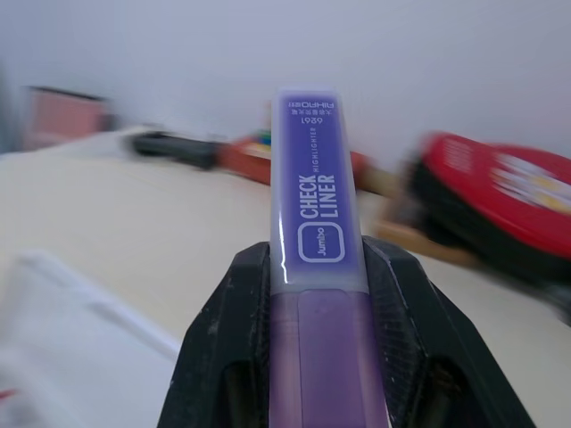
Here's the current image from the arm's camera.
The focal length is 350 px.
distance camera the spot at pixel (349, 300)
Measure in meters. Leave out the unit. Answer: 0.082
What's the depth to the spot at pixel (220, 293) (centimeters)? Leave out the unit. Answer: 7.2
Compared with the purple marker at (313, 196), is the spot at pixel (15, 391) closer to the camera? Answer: No.
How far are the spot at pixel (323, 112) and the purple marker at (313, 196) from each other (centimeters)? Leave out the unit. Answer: 3.4
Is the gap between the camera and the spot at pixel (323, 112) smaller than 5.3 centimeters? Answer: No.
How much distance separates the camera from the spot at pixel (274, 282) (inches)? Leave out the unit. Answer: 3.4
